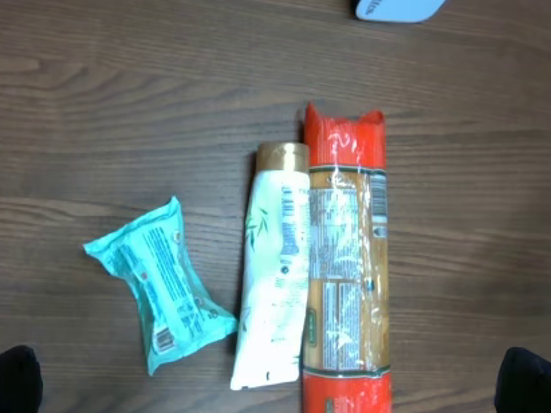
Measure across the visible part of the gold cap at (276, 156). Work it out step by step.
True span ≈ 4.5 cm
Endpoints: (256, 156), (307, 157)
Apparent span = √((307 - 256)² + (157 - 156)²) = 51 px
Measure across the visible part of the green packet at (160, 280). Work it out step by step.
True span ≈ 11.9 cm
Endpoints: (130, 222), (196, 349)
Apparent span = √((196 - 130)² + (349 - 222)²) = 143 px
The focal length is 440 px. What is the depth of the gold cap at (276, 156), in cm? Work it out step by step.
Distance = focal length × true span / apparent span = 440 × 4.5 / 51 = 38.8 cm
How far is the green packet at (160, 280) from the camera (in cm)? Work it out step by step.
Distance = focal length × true span / apparent span = 440 × 11.9 / 143 = 36.6 cm
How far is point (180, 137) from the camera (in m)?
0.399
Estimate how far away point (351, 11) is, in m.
0.450
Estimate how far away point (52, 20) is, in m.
0.384
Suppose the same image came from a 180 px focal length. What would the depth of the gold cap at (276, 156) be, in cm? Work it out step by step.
Distance = focal length × true span / apparent span = 180 × 4.5 / 51 = 15.9 cm
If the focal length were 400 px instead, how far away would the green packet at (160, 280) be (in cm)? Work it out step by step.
Distance = focal length × true span / apparent span = 400 × 11.9 / 143 = 33.3 cm
